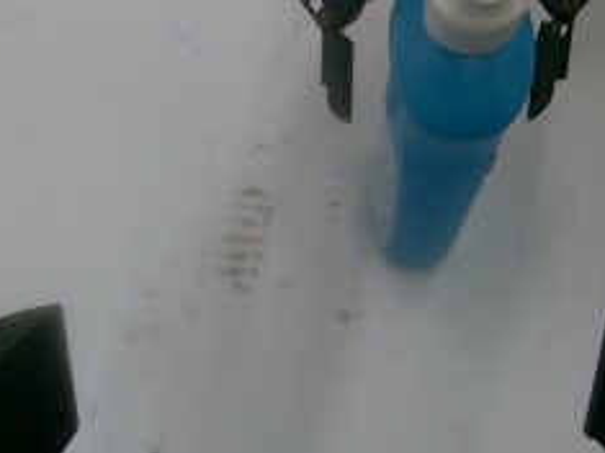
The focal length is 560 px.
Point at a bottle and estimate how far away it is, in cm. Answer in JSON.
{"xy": [459, 39], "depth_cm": 18.2}
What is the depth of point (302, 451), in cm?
33.5
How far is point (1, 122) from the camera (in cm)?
41.5
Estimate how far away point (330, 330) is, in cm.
35.0
